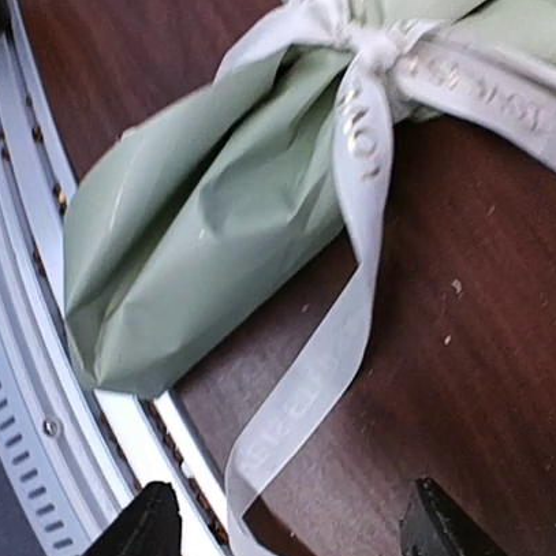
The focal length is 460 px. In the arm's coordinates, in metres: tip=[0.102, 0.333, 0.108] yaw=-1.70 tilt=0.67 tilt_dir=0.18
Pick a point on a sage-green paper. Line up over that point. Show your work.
Sage-green paper: pixel (211, 201)
Spot straight below the gripper: (345, 432)
Gap right in the image ≈ -0.032 m
Gap up in the image ≈ 0.084 m
Image right, in the arm's axes = (cos(yaw), sin(yaw)) = (cos(-1.70), sin(-1.70)) = (-0.129, -0.992)
Image up, in the arm's axes = (-sin(yaw), cos(yaw)) = (0.992, -0.129)
Move = gap right × image right + gap up × image up = -0.032 × (-0.129, -0.992) + 0.084 × (0.992, -0.129) = (0.087, 0.021) m
Target = tip + move = (0.102, 0.333) + (0.087, 0.021) = (0.189, 0.354) m
Distance to move = √(0.087² + 0.021²) = 0.089 m
Lined up already (within 0.02 m)? 0.089 ≥ 0.02, so no
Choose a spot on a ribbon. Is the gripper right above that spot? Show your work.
Ribbon: pixel (410, 64)
Spot straight below the gripper: (345, 432)
Gap right in the image ≈ 0.037 m
Gap up in the image ≈ 0.134 m
Image right, in the arm's axes = (cos(yaw), sin(yaw)) = (cos(-1.70), sin(-1.70)) = (-0.129, -0.992)
Image up, in the arm's axes = (-sin(yaw), cos(yaw)) = (0.992, -0.129)
Move = gap right × image right + gap up × image up = 0.037 × (-0.129, -0.992) + 0.134 × (0.992, -0.129) = (0.128, -0.054) m
Target = tip + move = (0.102, 0.333) + (0.128, -0.054) = (0.230, 0.279) m
Distance to move = √(0.128² + (-0.054)²) = 0.139 m
Lined up (within 0.02 m)? 0.139 ≥ 0.02, so no
